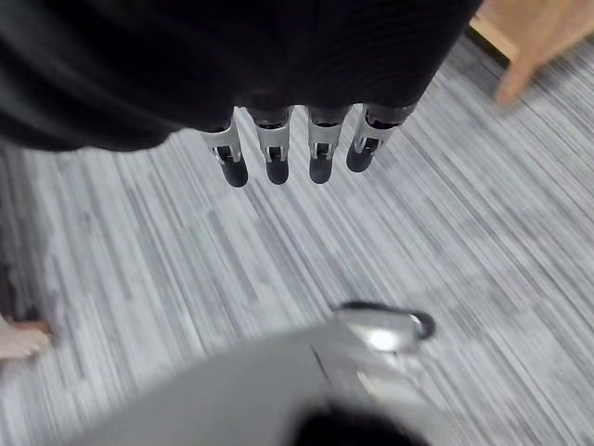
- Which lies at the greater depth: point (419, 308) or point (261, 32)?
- point (419, 308)
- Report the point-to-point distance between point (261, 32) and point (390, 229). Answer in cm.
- approximately 61.3 cm
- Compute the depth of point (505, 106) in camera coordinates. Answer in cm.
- approximately 59.9 cm
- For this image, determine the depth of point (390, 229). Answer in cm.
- approximately 61.8 cm
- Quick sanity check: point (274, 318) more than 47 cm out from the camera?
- yes
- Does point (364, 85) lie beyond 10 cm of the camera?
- no
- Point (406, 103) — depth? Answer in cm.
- approximately 9.6 cm
